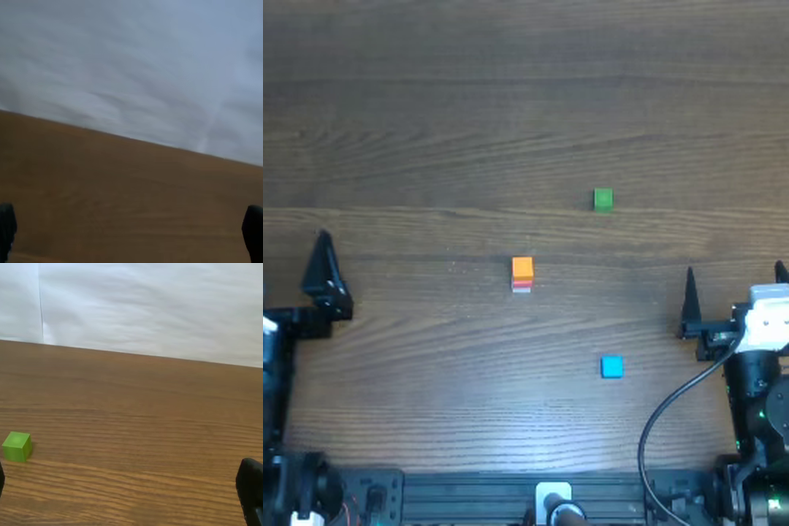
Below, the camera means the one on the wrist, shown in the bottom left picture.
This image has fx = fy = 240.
what depth is the green cube at (x=18, y=445) at
Give it in m. Answer: 0.294 m
Does the green cube at (x=18, y=445) have a width larger than 0.02 m? Answer: yes
